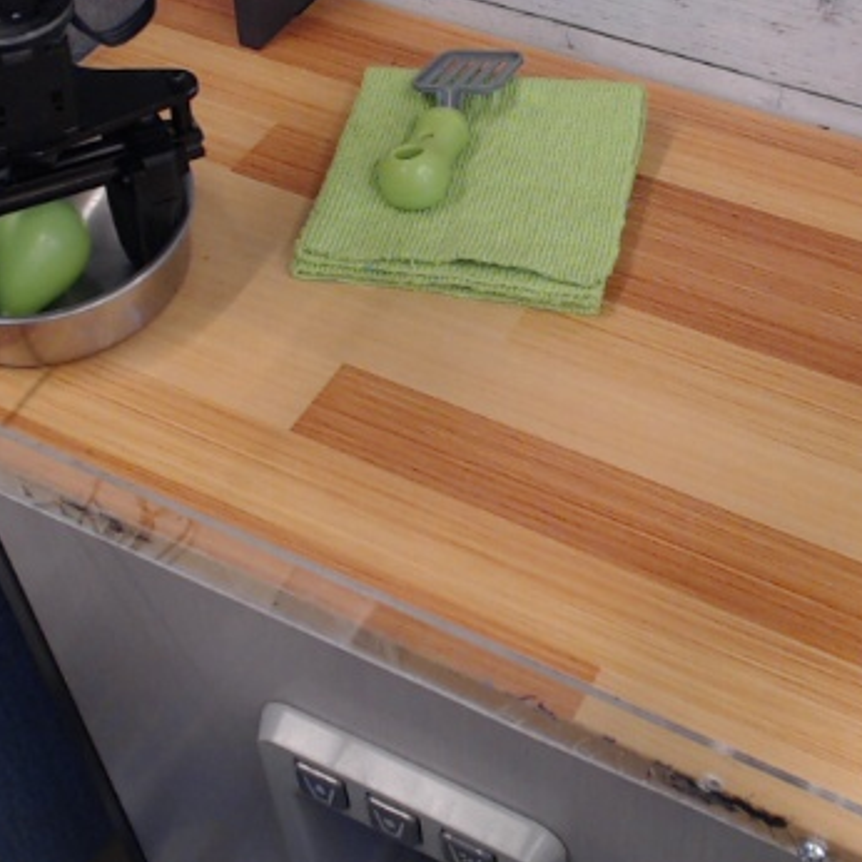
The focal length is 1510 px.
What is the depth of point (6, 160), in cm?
43.3
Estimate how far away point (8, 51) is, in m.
0.399
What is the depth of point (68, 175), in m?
0.457
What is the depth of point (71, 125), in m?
0.437
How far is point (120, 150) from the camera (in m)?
0.463
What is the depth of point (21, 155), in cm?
43.2
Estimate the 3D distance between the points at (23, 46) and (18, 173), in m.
0.063
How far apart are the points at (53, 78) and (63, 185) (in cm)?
4.6
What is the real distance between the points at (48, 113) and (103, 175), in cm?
3.8
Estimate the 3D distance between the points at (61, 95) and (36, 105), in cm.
0.7
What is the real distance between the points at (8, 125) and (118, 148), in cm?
4.3
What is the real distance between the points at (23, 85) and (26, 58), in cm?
0.9
